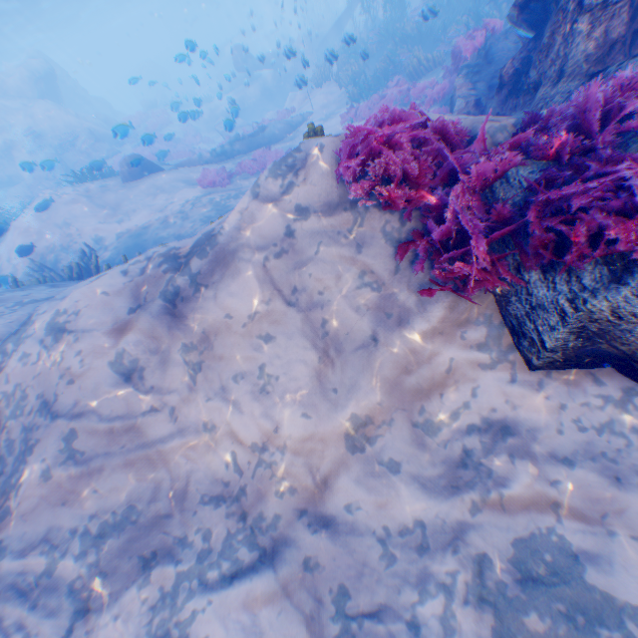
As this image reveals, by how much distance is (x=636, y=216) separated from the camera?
2553mm

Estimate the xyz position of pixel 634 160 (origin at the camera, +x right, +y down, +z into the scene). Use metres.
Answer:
(2.74, -1.37, 2.77)

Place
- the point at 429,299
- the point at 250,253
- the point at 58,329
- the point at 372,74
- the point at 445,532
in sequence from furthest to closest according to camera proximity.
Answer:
the point at 372,74
the point at 58,329
the point at 250,253
the point at 429,299
the point at 445,532

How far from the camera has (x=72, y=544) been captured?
11.9 feet

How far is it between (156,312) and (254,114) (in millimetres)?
31195

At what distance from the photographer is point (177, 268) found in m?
4.71

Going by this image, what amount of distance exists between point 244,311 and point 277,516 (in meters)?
2.46

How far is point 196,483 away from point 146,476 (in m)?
0.64

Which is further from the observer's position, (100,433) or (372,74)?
(372,74)

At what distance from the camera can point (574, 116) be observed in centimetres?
337

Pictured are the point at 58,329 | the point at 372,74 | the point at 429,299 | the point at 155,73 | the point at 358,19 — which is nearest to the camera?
the point at 429,299

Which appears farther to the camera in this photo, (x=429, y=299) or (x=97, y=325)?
(x=97, y=325)

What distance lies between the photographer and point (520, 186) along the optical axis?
3.41 m

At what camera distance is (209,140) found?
25.3 metres

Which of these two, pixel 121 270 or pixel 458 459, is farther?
pixel 121 270

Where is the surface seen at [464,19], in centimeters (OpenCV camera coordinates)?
(625, -1290, 1374)

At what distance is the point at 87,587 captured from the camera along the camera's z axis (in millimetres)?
3463

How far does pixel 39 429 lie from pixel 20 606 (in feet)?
6.20

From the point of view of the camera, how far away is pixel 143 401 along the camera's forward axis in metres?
4.25

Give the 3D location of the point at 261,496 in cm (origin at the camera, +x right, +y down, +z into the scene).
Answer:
(-67, 206, 370)

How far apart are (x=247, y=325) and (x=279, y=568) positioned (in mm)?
2723

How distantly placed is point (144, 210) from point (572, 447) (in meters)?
14.8

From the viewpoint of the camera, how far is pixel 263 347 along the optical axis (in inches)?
161
